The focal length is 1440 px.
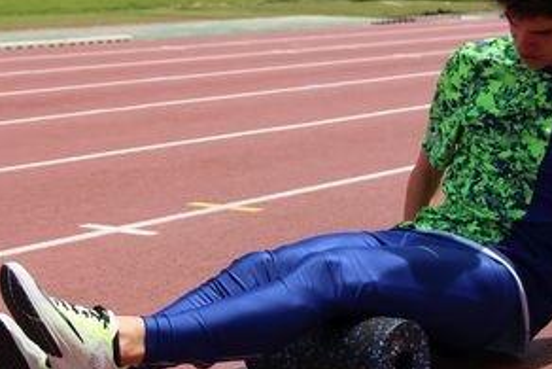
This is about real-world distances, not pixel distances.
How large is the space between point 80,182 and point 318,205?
178 cm

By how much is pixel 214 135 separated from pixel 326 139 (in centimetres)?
95

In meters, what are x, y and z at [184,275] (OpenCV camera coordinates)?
(-0.44, 0.43, 6.85)

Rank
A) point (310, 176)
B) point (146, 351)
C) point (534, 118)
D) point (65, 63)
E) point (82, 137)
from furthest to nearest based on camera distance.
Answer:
point (65, 63) > point (82, 137) > point (310, 176) > point (534, 118) > point (146, 351)

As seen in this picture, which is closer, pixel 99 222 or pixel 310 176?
pixel 99 222

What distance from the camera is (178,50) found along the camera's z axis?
2232 centimetres

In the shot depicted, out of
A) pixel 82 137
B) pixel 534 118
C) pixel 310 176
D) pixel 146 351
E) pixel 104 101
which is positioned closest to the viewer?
pixel 146 351

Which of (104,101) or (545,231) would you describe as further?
(104,101)

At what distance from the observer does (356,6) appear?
119 ft

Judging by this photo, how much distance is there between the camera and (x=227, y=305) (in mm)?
4339

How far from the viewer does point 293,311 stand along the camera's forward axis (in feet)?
14.5

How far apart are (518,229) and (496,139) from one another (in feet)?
1.12

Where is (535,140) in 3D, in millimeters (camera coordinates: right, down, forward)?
(912, -153, 5048)

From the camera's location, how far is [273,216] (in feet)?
27.6

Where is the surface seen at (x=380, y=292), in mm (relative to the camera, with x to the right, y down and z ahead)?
(336, 345, 4611)

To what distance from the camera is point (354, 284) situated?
14.9 feet

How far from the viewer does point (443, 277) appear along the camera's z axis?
4735 millimetres

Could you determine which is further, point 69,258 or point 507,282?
point 69,258

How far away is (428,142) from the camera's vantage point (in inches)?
210

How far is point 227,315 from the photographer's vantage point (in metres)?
4.32

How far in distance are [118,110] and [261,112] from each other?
140 cm

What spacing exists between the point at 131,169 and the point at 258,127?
266 cm

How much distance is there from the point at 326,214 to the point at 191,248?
1.30 meters
